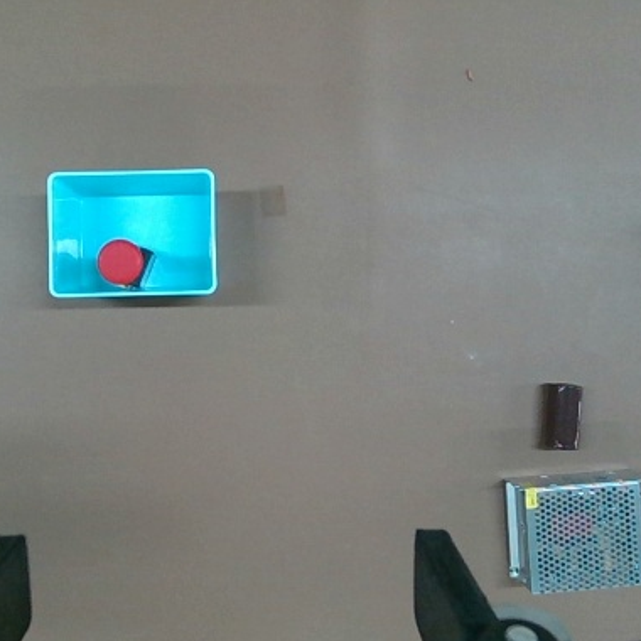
What does the red button at <120, 260> measure across? Measure in cm. Just the number.
3.8

